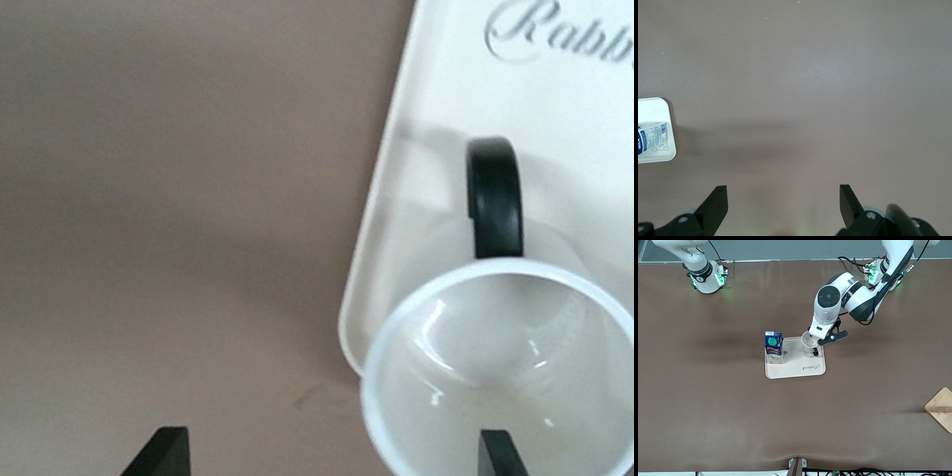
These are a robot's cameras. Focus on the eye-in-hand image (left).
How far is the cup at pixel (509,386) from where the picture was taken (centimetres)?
Maybe 27.3 cm.
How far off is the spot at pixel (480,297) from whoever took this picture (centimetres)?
Roughly 27.0 cm from the viewpoint.
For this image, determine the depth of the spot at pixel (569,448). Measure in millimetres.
210 mm or so.
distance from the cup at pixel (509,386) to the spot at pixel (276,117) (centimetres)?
Somewhere around 15.9 cm.
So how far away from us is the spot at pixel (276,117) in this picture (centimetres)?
Its depth is about 26.9 cm.
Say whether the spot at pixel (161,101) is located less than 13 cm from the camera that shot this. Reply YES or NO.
NO
